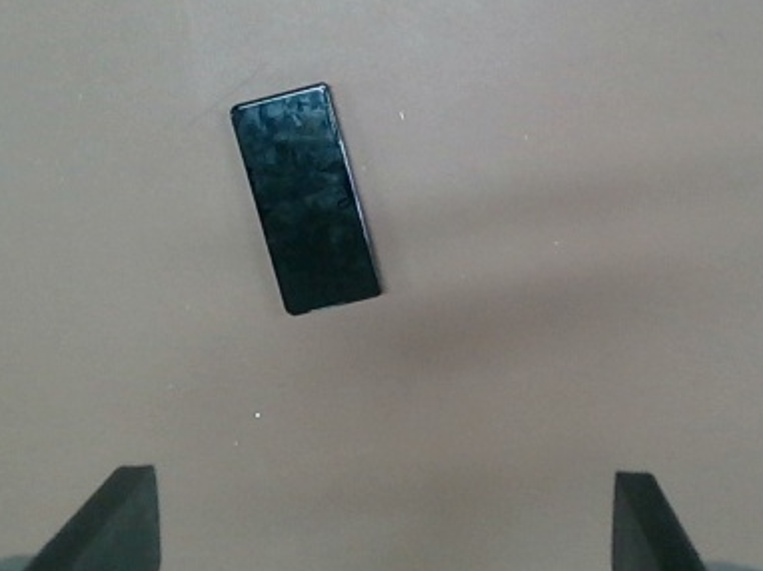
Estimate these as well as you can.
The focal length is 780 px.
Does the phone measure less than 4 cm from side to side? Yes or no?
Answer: No
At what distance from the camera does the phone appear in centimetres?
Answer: 55.2 cm
